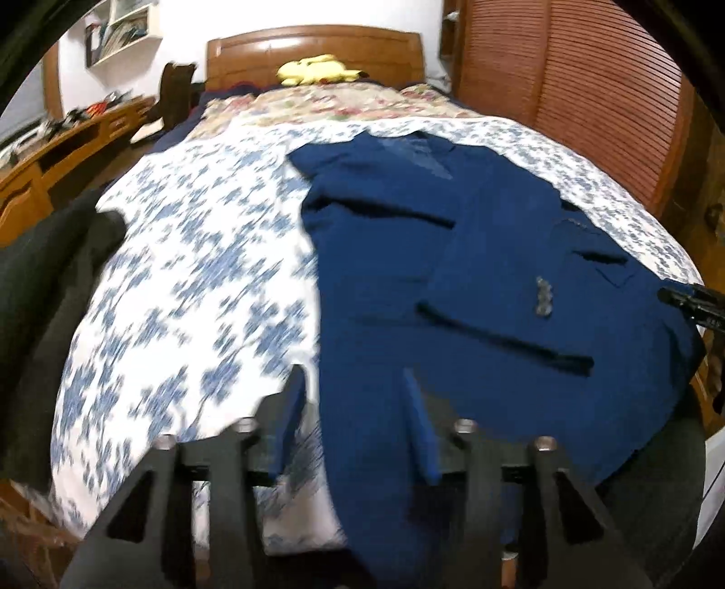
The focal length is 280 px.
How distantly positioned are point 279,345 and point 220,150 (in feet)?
1.77

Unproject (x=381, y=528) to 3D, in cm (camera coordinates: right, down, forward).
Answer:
(1.0, 8.4, 7.9)

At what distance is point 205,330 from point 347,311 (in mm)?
96

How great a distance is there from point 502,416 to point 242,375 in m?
0.14

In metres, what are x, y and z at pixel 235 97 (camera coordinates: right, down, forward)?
(-0.629, -1.086, 1.068)

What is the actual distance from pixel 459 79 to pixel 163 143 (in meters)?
1.59

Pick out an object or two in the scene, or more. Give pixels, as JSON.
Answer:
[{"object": "dark garment", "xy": [41, 290]}]

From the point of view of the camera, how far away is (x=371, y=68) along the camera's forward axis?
50.35 inches

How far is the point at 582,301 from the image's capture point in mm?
176

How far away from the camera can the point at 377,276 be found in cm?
20.3

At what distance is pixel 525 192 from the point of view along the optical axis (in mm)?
345

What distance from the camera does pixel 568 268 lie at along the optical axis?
0.722 ft

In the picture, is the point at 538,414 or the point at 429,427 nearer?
the point at 429,427

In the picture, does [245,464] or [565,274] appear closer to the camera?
[245,464]

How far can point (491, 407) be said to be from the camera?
0.13 m

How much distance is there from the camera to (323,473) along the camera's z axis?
0.356ft

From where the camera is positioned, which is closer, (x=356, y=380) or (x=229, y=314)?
(x=356, y=380)

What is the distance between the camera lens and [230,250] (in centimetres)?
24.7
